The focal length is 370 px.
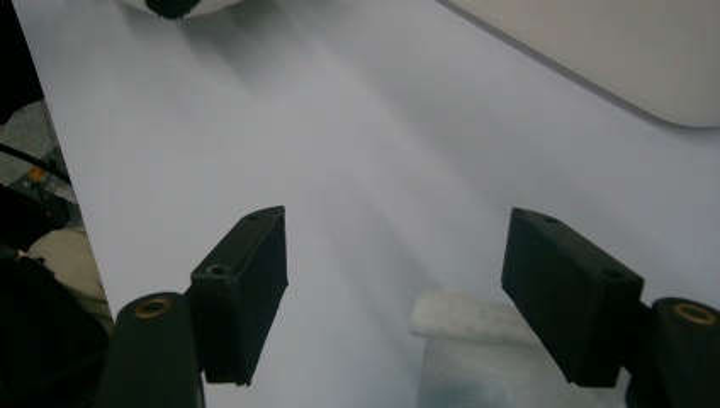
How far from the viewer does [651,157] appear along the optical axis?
19.0 centimetres

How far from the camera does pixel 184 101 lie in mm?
291

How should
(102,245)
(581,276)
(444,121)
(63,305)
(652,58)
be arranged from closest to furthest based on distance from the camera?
(581,276) < (652,58) < (444,121) < (102,245) < (63,305)

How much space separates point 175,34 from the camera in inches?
13.03

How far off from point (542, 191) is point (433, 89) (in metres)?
0.094

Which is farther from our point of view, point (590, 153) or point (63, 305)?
point (63, 305)

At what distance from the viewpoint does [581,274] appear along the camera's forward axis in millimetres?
72

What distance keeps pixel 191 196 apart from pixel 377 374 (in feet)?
0.549

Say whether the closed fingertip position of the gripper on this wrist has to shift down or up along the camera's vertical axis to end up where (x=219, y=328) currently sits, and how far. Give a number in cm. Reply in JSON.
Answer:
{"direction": "down", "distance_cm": 1.7}

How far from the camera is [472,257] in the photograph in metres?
0.190

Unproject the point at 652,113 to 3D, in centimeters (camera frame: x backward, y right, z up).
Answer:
(-19.1, 15.3, 4.7)

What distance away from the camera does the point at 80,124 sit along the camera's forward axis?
12.13 inches

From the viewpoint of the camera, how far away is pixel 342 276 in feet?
0.665

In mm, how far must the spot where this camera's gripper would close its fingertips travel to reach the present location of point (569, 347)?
56

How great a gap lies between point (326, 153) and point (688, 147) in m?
0.196

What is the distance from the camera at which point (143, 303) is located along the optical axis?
0.219 feet

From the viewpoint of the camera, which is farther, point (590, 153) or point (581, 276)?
point (590, 153)

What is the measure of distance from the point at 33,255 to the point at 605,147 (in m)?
0.512

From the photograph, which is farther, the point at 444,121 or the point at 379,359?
the point at 444,121

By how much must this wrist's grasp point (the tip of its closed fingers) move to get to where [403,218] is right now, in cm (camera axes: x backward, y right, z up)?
(-9.6, 1.6, -0.2)

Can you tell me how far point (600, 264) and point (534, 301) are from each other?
0.067ft

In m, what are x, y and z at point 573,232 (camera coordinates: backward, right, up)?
(-0.086, 0.050, -0.007)

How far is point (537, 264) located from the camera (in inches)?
3.40

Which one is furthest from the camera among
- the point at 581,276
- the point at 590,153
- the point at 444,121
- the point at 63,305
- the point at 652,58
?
the point at 63,305

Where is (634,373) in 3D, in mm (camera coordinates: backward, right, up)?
(-65, 49, -30)

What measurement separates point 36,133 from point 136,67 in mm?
1518

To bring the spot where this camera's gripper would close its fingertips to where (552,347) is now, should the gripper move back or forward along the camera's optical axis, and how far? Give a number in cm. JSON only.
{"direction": "back", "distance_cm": 3.2}
